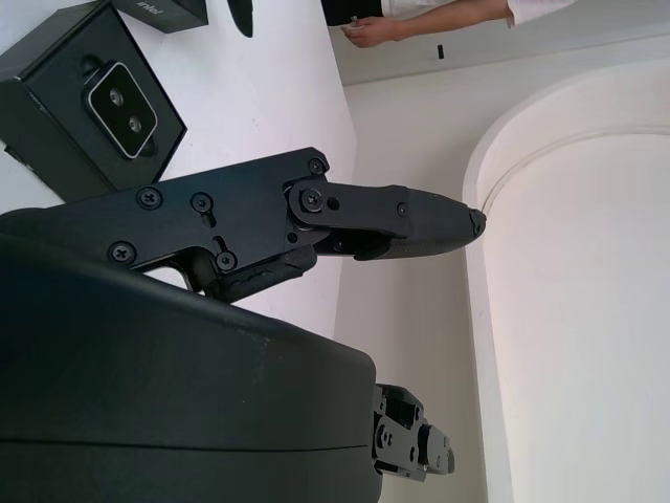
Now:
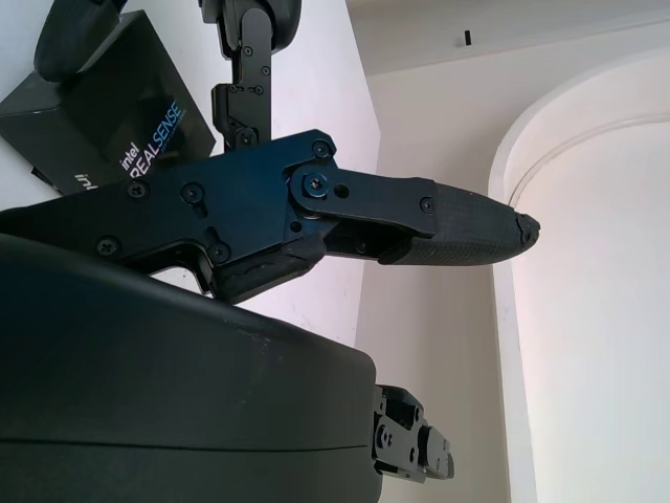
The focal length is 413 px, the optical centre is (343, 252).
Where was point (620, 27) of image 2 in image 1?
[582, 48]
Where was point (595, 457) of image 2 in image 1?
[565, 454]
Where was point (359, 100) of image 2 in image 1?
[337, 106]
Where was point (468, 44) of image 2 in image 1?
[441, 58]
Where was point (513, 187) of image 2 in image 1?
[486, 194]
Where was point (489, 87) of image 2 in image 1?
[462, 99]
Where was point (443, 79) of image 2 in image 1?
[418, 90]
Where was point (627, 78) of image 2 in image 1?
[590, 93]
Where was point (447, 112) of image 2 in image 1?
[422, 122]
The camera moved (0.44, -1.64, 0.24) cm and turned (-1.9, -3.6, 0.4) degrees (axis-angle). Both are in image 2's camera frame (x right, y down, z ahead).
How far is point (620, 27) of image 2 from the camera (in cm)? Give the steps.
Match in image 1: (582, 48)
Lens distortion: small
Corrected for the turn = (582, 48) rotated by (1.9, 3.6, -0.4) degrees = (621, 20)
Parallax in y = 20 - 27 = -7 px, too small to triangulate
Depth by eye ≈ 89.9 cm
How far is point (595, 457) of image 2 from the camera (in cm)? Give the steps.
Match in image 1: (565, 454)
Lens distortion: small
Corrected for the turn = (565, 454) rotated by (1.9, 3.6, -0.4) degrees = (597, 443)
Parallax in y = 443 - 457 = -14 px
Pixels from centre = 443 - 252 = 191 px
Depth = (focal length * move down - pixels from centre * move ahead) / parallax = (413 * (-1.64) - 191 * 0.24) / (-14) = (-677.32 - 45.84) / (-14) = -723.16 / (-14) = 51.7 cm
